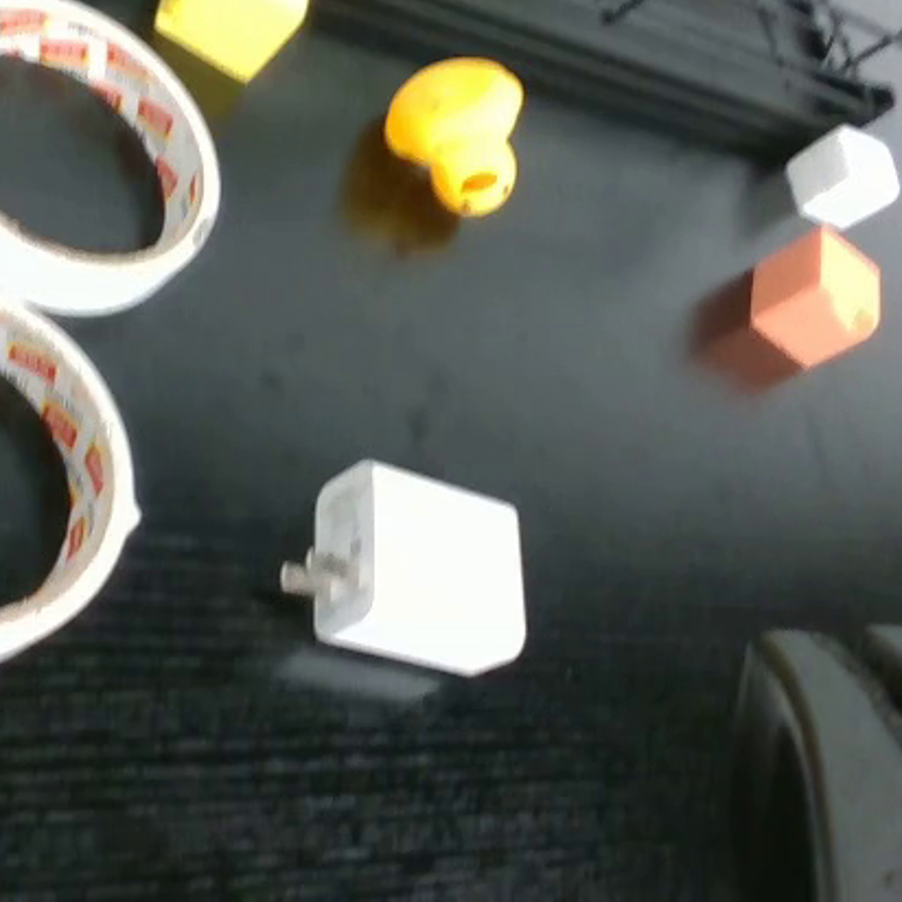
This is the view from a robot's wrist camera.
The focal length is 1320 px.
**Check whether the width of the white plug adapter is under 6 inches.**
Yes.

**Between the white plug adapter and the rack, which is at greater depth?**
The rack.

